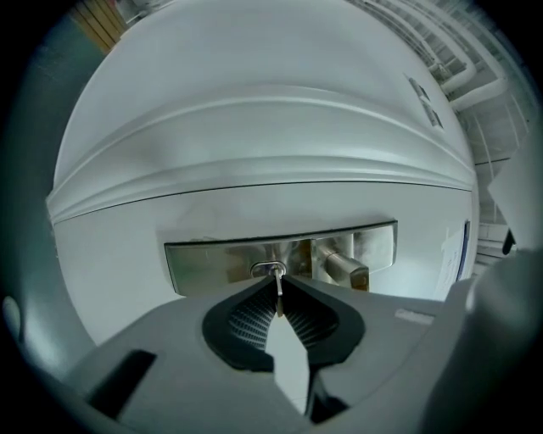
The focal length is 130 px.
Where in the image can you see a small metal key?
(279, 292)

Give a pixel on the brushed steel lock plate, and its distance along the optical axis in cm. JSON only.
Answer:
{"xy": [221, 261], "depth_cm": 11.7}

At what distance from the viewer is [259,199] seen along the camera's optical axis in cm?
12.8

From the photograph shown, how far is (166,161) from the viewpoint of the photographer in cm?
10.2

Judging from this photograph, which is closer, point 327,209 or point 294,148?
point 294,148

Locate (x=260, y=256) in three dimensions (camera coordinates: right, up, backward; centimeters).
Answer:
(-1.4, -3.9, -12.1)

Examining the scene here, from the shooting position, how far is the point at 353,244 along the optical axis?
13.4 cm

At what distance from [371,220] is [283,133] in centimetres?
15.6

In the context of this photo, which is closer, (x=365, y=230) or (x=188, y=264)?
(x=188, y=264)

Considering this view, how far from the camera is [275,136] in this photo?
0.12m

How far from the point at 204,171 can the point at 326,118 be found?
144 millimetres

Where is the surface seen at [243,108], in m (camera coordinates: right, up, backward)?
(-0.032, 0.112, -0.106)

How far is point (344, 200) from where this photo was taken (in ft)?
0.47

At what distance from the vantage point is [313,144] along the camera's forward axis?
0.12 metres

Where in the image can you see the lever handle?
(344, 270)

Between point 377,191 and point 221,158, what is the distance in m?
0.20

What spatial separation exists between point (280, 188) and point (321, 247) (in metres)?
0.08

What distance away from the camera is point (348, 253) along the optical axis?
0.436 ft

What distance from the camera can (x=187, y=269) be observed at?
11.3cm
